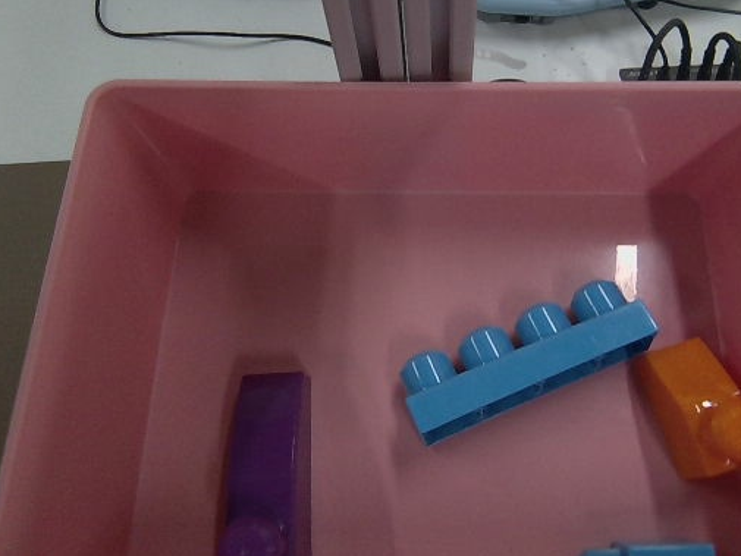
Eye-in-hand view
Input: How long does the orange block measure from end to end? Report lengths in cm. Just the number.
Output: 6.3
